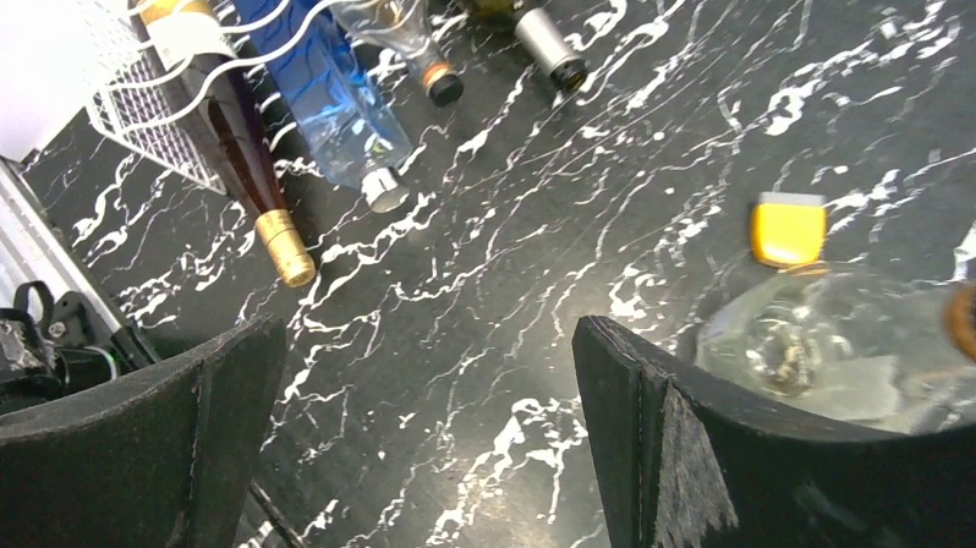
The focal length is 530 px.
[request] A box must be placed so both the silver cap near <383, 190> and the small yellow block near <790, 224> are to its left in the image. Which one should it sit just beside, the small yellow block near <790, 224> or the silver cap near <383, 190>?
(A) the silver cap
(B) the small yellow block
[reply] B
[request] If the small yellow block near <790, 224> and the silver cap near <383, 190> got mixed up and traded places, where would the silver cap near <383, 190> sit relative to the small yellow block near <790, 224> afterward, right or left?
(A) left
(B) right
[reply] B
